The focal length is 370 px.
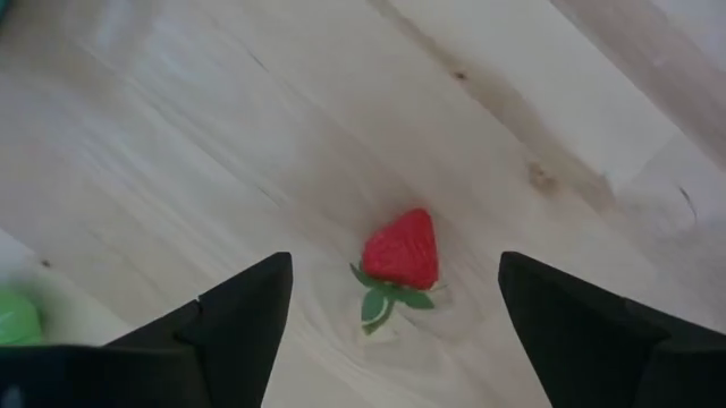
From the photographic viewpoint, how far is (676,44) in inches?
5.74

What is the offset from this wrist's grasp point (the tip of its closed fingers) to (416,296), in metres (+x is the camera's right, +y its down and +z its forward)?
(0.010, 0.017, 0.039)

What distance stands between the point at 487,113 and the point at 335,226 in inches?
3.19

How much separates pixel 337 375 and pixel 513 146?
13.3 cm

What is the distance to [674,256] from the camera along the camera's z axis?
0.16m

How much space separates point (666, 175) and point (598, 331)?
0.411 feet

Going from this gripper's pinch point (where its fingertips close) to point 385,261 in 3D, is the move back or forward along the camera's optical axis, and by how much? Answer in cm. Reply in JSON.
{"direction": "forward", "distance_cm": 3.4}

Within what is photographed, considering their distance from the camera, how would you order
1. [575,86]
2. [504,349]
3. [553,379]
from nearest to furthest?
1. [553,379]
2. [575,86]
3. [504,349]

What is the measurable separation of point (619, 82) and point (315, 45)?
4.96 inches

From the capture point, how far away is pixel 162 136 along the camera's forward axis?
0.530ft

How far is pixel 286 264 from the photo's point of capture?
0.334ft

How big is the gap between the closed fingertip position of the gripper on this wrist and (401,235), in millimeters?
40

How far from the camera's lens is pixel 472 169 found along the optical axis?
0.16 m

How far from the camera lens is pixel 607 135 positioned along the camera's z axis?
15.3 centimetres

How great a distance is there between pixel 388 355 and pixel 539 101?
5.18 inches

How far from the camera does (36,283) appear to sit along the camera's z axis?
6.92 inches

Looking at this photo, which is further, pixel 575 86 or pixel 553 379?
pixel 575 86

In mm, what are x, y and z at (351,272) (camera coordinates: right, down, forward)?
(-7, 29, 168)

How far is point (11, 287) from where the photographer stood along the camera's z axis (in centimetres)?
17.6

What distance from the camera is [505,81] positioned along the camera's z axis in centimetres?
15.1

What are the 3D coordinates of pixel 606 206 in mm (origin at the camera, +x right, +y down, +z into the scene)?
(104, 0, 158)

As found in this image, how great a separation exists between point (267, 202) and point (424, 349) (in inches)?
3.94

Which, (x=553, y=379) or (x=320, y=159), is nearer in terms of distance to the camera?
(x=553, y=379)

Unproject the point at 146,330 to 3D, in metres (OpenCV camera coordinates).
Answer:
(-0.038, 0.021, 0.063)

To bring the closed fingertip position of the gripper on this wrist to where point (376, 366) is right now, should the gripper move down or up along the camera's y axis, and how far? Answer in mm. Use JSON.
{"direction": "down", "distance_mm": 57}

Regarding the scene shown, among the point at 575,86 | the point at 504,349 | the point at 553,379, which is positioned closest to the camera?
the point at 553,379
